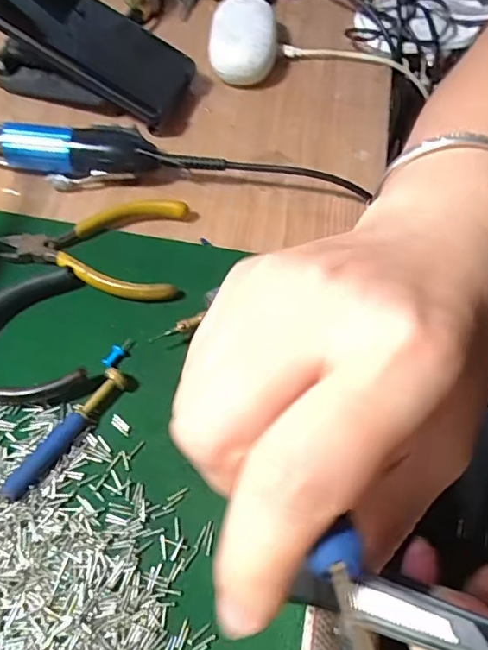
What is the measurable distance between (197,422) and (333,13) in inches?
20.09

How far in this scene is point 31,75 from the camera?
1.391 feet

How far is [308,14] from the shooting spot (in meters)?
0.509

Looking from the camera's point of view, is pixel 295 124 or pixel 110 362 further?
pixel 295 124

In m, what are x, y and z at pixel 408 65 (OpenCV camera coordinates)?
(0.145, -0.229, 0.475)

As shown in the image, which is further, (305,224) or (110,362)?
(305,224)

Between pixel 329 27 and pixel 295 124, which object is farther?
pixel 329 27

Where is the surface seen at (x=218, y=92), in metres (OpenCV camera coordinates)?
(-0.022, -0.196, 0.445)

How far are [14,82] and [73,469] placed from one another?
332 millimetres

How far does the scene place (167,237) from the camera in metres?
0.361

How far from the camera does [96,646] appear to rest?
233 millimetres

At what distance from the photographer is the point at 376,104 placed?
1.400 ft

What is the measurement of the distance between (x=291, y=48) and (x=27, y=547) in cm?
43.3

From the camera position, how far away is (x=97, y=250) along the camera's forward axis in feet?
1.213

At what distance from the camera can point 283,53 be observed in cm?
46.1

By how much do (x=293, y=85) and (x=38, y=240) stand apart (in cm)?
25.5

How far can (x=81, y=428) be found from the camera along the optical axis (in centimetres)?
28.0

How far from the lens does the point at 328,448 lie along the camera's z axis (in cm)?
9.6

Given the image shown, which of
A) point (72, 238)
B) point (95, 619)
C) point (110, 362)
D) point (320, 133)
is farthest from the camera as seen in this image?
point (320, 133)

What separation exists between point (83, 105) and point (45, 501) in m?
0.308

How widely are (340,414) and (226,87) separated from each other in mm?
411

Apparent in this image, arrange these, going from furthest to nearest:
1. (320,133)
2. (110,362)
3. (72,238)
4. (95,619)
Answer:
(320,133) > (72,238) > (110,362) > (95,619)

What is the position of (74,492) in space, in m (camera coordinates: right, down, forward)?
(-0.089, 0.088, 0.269)
